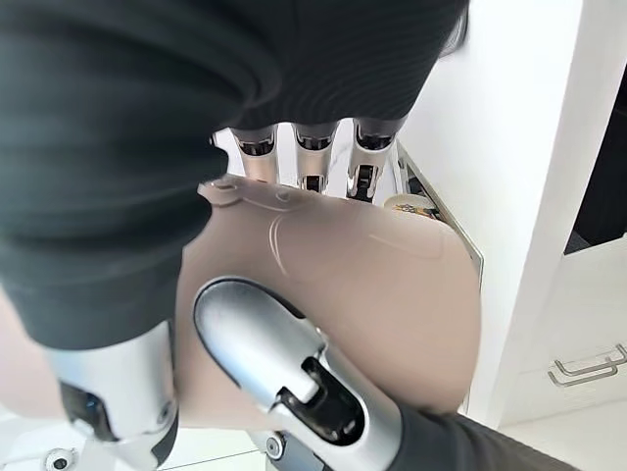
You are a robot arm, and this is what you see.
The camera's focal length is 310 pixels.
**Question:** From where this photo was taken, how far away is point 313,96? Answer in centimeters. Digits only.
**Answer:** 7.6

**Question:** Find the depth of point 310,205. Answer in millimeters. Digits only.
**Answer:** 120

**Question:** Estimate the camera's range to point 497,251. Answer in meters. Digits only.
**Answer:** 0.396

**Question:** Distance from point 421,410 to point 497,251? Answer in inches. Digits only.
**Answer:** 14.0

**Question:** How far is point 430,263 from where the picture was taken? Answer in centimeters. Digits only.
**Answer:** 11.9

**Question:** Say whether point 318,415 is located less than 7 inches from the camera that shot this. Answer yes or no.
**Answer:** Yes

